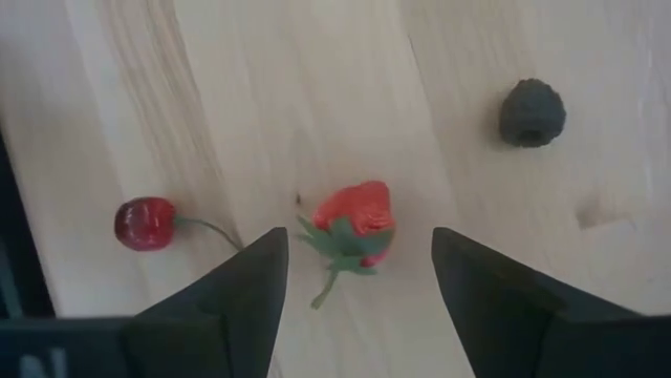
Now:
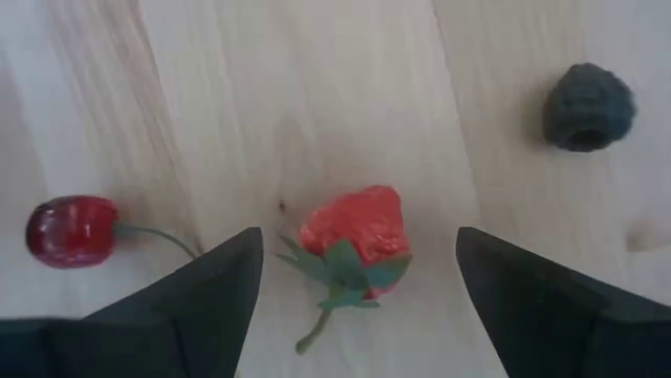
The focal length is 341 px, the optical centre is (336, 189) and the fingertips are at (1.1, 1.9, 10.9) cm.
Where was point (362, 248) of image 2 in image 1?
[357, 225]
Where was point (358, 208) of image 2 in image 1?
[356, 197]
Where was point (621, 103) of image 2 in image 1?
[553, 109]
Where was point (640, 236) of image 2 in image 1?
[589, 213]
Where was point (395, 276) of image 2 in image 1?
[384, 244]
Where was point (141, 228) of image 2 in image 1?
[191, 219]
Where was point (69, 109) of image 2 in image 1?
[137, 133]
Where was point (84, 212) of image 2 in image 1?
[153, 209]
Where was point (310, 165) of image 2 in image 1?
[318, 165]
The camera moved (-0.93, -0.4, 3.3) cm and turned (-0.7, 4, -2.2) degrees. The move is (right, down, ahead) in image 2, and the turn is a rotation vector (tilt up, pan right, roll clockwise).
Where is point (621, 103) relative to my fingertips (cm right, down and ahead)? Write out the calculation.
Match in image 1: (553, 109)
Lens distortion: small
With the camera's turn undone = (553, 109) rotated by (0.7, -4, 2.2) degrees = (524, 116)
Parallax in x = 524 - 621 = -97 px
Pixels from centre = 524 - 336 = 188 px
Depth = (focal length · move right - pixels from centre · move ahead) / parallax = (341 · (-0.93) - 188 · 3.3) / (-97) = (-317.13 - 620.4) / (-97) = -937.53 / (-97) = 9.7 cm
Right of the camera = (x - centre x) · depth / focal length = (621 - 336) · 9.7 / 341 = 8.1 cm
Down from the camera = (y - centre y) · depth / focal length = (103 - 189) · 9.7 / 341 = -2.4 cm
From the fingertips = (right, down, depth) - fingertips = (8.1, -2.4, 9.7) - (1.1, 1.9, 10.9) = (7.0, -4.3, -1.2) cm
Would closing now pinch that exact spot? no
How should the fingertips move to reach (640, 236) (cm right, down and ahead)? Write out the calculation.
Match in image 1: (589, 213)
Lens distortion: small
With the camera's turn undone = (589, 213) rotated by (0.7, -4, 2.2) degrees = (553, 217)
Parallax in x = 553 - 640 = -87 px
Pixels from centre = 553 - 336 = 217 px
Depth = (focal length · move right - pixels from centre · move ahead) / parallax = (341 · (-0.93) - 217 · 3.3) / (-87) = (-317.13 - 716.1) / (-87) = -1033.23 / (-87) = 11.9 cm
Right of the camera ≈ 10.8 cm
Down from the camera ≈ 1.7 cm
From the fingertips = (right, down, depth) - fingertips = (10.8, 1.7, 11.9) - (1.1, 1.9, 10.9) = (9.7, -0.2, 1.0) cm
Would closing now pinch that exact spot? no
